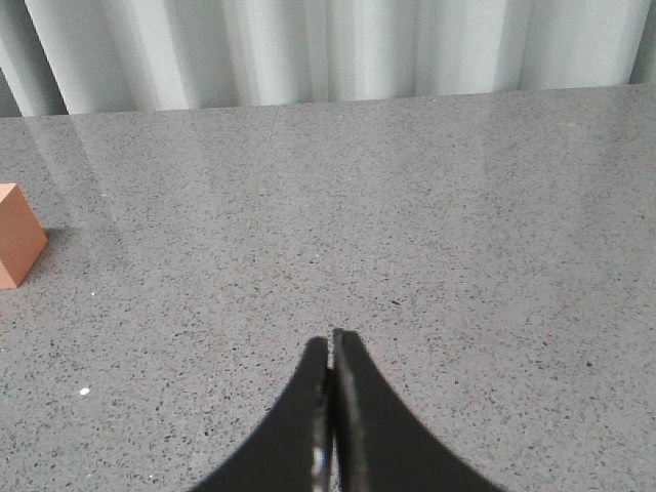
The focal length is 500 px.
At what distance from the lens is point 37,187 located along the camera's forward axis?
1.710 ft

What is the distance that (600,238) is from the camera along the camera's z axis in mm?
407

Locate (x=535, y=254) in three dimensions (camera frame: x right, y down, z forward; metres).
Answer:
(0.165, 0.016, 0.396)

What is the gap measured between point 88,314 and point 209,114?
1.106 feet

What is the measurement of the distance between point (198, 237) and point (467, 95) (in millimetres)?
393

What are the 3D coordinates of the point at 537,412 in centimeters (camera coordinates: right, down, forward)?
(12.2, 10.2, 29.1)

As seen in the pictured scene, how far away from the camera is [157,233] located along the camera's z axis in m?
0.447

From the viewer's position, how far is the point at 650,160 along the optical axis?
0.494 meters

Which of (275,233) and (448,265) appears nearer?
(448,265)

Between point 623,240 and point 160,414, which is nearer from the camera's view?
point 160,414

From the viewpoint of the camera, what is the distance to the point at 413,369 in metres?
0.318

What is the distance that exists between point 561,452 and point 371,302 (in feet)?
0.484

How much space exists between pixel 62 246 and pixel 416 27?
1.524 feet

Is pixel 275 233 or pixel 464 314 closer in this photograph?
pixel 464 314

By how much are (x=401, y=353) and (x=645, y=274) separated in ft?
0.644

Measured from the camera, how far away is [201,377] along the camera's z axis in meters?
0.323

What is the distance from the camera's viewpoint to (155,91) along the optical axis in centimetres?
66.3

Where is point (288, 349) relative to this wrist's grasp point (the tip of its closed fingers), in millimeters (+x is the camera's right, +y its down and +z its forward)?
(-27, 45, 220)

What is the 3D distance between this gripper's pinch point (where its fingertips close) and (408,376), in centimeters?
21.2

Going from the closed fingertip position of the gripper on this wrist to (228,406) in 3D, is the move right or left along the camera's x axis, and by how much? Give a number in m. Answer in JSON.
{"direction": "left", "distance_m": 0.061}

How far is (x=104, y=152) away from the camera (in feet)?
1.881

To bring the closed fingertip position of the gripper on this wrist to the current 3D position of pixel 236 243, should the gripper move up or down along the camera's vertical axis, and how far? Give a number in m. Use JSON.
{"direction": "up", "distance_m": 0.024}

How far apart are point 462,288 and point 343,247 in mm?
101

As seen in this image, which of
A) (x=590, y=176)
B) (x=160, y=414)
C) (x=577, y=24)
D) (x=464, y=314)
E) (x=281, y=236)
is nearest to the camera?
(x=160, y=414)

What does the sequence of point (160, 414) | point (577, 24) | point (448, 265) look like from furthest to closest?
point (577, 24)
point (448, 265)
point (160, 414)

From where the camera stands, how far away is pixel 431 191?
474 mm

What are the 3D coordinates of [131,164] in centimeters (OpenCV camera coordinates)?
(-20.9, -7.5, 54.9)
